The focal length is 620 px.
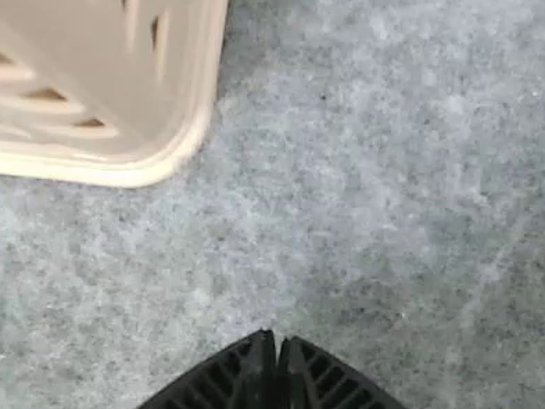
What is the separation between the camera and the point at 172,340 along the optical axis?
0.456ft

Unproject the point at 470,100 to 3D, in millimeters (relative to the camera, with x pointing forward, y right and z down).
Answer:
(139, 44, -23)

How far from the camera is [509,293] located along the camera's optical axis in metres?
0.131

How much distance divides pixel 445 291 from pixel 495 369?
2.0 cm

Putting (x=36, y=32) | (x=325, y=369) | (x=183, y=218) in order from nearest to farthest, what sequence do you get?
(x=36, y=32), (x=325, y=369), (x=183, y=218)

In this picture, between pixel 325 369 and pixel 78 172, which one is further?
pixel 78 172

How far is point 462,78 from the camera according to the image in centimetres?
14.0

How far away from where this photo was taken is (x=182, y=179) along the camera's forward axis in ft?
0.475

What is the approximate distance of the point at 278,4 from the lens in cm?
14.9

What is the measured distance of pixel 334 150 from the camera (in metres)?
0.141

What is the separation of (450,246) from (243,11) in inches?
2.82

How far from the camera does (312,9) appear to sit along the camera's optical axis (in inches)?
5.80

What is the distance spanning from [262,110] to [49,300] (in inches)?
2.53

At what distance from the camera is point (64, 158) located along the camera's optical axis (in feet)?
0.478

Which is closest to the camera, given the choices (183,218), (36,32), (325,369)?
(36,32)

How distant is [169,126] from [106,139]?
0.059 feet

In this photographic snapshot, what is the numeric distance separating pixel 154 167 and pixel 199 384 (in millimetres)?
55

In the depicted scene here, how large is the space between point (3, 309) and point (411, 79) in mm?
105

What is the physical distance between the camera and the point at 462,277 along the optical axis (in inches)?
5.22

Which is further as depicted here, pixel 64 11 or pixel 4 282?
pixel 4 282

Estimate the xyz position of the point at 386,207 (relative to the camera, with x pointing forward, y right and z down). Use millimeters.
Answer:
(138, 25, 1)

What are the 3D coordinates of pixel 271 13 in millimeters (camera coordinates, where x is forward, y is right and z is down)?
(148, 0, -44)
